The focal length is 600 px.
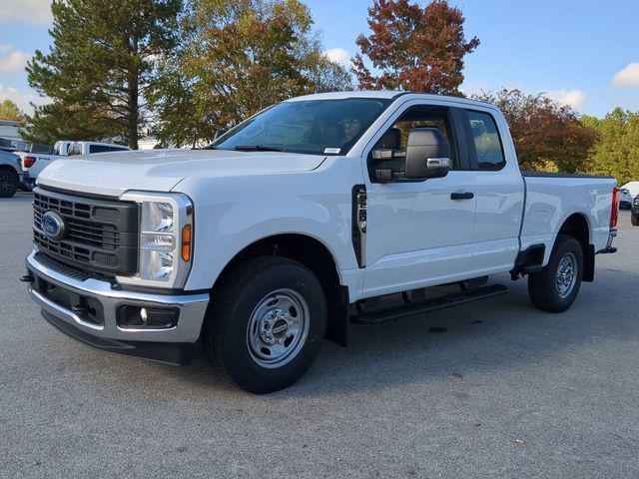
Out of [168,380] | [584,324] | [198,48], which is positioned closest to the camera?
[168,380]

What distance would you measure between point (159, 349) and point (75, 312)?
60 centimetres

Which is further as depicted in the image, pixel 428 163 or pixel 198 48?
pixel 198 48

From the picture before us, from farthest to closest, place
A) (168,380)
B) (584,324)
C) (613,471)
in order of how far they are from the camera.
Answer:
(584,324) > (168,380) > (613,471)

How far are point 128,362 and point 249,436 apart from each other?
4.66 ft

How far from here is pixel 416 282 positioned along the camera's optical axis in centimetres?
472

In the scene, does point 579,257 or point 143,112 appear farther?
point 143,112

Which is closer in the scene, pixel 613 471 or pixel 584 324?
pixel 613 471

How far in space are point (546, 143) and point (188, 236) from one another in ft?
90.7

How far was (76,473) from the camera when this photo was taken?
9.27 feet

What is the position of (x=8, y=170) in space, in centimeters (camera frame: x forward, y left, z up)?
(1728, 902, 201)

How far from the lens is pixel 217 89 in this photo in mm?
28578

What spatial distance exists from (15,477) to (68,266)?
4.81 ft

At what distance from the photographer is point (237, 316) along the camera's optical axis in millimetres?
3590

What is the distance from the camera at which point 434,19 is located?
28.3m

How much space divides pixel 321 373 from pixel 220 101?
2591 centimetres

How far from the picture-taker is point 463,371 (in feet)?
14.8

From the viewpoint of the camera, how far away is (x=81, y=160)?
13.3ft

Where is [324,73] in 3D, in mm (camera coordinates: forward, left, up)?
(36906, -340, 10298)

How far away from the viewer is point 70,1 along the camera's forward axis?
3381cm

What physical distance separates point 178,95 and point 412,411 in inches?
1203

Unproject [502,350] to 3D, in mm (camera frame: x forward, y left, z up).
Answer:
(5070, -1559, -947)

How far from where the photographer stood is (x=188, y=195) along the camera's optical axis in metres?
3.32
